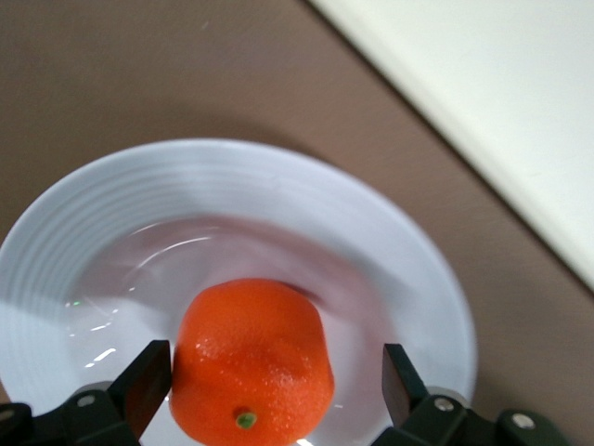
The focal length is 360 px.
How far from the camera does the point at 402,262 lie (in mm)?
143

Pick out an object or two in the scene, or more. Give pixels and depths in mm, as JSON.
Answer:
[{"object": "orange", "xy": [253, 363], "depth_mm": 127}, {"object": "pale plate", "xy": [232, 186], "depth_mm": 135}]

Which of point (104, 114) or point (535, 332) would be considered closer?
point (104, 114)

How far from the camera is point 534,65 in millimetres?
130

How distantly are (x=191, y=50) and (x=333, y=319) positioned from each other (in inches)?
5.13

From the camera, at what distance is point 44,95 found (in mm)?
150

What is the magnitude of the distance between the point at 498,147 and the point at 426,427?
0.107 m

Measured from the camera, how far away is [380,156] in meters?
0.150

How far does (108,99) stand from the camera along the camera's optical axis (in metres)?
0.149

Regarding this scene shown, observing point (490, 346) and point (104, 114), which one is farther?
point (490, 346)

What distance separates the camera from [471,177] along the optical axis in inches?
5.92

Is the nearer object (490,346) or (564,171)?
(564,171)

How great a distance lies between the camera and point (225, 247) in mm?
159

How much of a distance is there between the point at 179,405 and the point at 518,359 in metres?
0.165

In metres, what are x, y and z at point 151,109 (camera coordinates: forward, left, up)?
(0.149, 0.062, 0.049)

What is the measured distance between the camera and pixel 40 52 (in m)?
0.144

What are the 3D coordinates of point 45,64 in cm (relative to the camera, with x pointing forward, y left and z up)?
(14.6, 10.4, 6.6)

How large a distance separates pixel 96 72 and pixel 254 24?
0.222 feet
